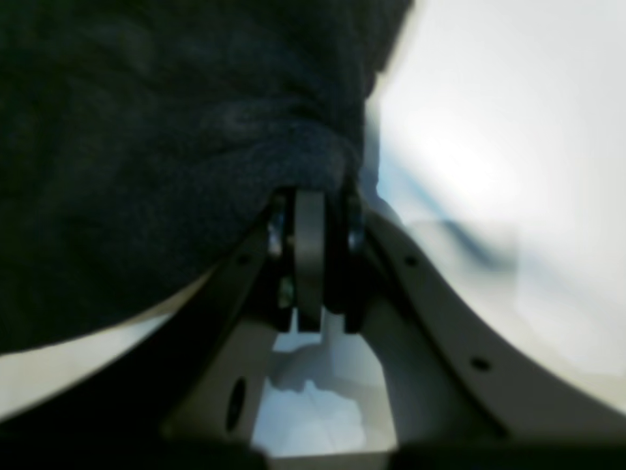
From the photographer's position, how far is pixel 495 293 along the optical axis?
0.459 ft

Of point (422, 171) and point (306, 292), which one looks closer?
point (306, 292)

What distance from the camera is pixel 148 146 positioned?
144mm

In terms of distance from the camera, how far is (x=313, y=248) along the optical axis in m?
0.091

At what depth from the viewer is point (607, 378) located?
139mm

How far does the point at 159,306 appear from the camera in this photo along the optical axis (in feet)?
0.528

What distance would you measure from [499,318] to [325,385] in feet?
0.272

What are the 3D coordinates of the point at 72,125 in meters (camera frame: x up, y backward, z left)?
(0.045, -0.148, 0.097)

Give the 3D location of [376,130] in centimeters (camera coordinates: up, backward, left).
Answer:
(3.9, -13.4, -2.4)

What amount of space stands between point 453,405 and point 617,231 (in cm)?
11.7

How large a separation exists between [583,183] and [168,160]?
155mm

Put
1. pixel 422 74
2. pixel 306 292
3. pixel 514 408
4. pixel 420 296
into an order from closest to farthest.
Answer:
pixel 514 408, pixel 420 296, pixel 306 292, pixel 422 74

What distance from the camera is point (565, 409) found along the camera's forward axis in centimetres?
4.7

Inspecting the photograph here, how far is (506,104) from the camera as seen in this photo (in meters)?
0.124

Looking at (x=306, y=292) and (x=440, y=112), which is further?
(x=440, y=112)

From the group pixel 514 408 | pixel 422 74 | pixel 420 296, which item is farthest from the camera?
pixel 422 74

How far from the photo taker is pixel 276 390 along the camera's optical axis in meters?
0.176

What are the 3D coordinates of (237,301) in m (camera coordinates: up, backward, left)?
(-0.013, -0.071, 0.015)

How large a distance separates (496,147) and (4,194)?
207 mm

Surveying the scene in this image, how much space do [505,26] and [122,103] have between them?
0.143 metres

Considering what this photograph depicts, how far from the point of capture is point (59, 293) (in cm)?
16.7

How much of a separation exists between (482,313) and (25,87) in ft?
0.685
